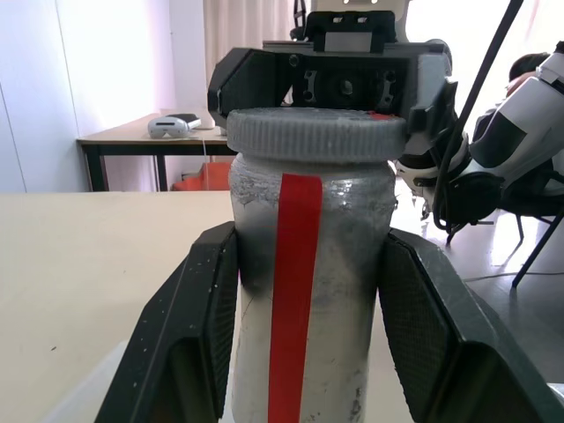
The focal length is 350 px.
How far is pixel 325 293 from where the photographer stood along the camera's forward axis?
0.08m

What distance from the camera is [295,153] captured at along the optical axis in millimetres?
74

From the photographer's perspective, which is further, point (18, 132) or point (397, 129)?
point (18, 132)

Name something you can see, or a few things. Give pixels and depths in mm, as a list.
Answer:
- silvery jar [308,290]: 83 mm

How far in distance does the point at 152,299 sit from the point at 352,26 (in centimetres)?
13.4

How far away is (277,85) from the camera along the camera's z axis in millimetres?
146

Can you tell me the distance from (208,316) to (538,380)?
0.06 meters

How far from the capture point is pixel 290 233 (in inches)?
3.09

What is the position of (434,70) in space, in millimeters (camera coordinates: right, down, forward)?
(41, -38, 92)

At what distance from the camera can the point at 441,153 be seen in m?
0.30

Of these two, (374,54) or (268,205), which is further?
(374,54)

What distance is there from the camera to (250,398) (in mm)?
99

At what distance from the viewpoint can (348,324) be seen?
8.9 centimetres

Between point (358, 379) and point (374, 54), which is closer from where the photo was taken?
point (358, 379)

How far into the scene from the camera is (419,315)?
6.8 centimetres

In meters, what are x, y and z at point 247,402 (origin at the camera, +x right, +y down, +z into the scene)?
(-0.010, 0.055, 0.100)

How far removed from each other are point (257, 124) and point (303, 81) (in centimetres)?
8.1
